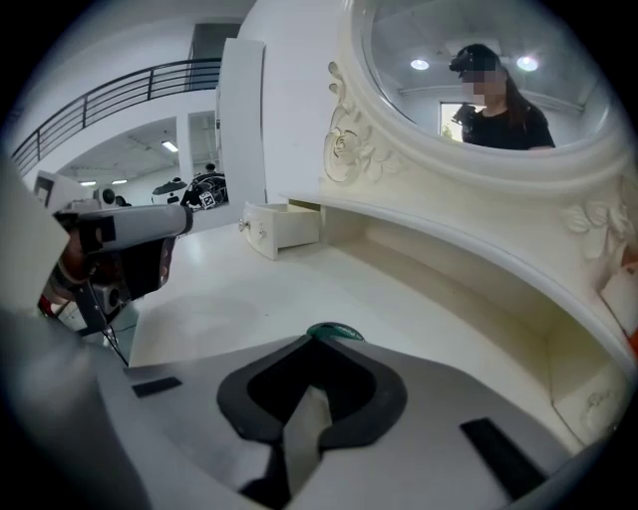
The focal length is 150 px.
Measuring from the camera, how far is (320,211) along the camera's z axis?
0.263 metres

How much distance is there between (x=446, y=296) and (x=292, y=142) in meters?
0.688

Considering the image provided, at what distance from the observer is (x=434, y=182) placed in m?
0.173

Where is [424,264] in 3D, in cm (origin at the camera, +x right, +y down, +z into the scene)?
(17.2, 0.8, 22.0)

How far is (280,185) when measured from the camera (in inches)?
28.11

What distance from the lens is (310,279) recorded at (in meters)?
0.194

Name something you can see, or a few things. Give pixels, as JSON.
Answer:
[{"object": "green disc", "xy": [335, 330]}]

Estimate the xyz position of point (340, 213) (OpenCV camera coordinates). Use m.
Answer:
(0.038, -0.085, 0.269)

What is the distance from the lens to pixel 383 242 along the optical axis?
28.3 cm

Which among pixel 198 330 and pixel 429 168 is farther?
pixel 429 168

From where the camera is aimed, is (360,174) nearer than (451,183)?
No

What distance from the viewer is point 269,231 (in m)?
0.216

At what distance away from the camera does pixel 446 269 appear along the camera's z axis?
0.623 ft

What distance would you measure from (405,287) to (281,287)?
156 millimetres

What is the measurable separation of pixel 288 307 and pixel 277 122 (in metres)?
0.851

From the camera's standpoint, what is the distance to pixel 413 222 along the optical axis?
123mm

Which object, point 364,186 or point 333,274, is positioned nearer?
point 333,274

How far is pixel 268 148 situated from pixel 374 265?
2.974 feet
